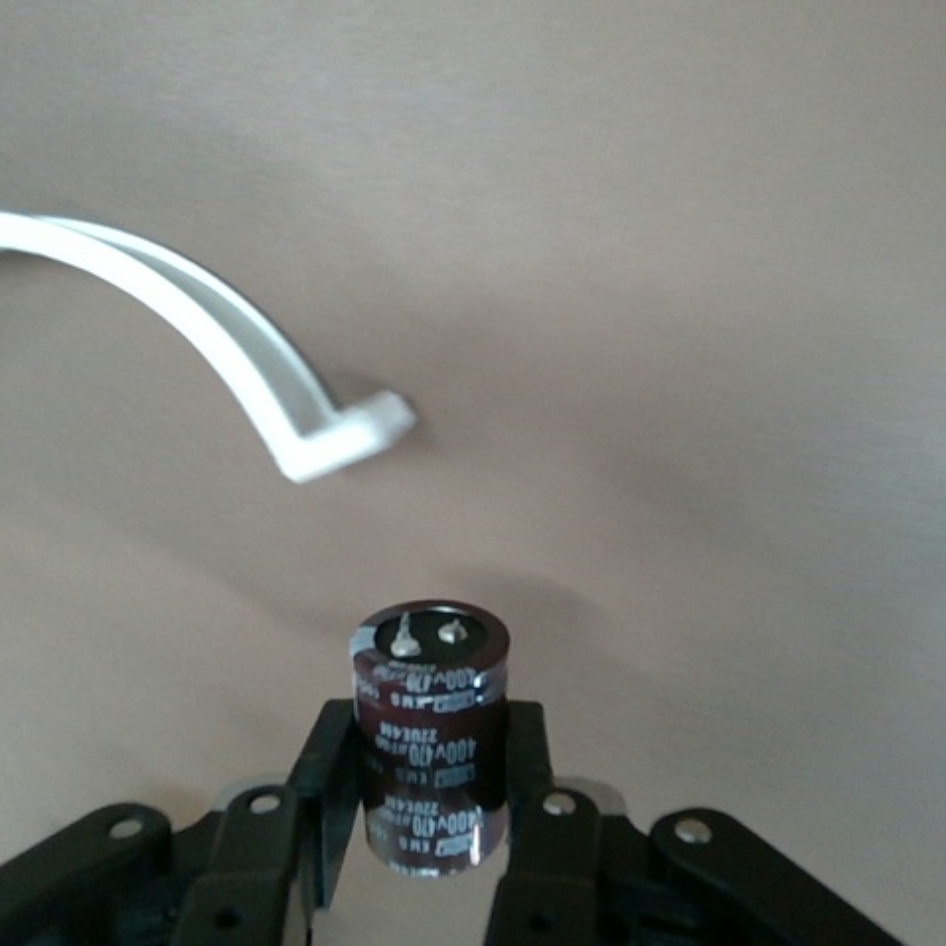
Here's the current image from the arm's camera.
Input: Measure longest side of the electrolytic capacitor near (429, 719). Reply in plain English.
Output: Estimated 52mm.
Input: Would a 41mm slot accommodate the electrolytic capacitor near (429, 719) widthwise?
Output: Yes
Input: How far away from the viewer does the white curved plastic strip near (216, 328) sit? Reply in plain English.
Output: It's 167mm away.
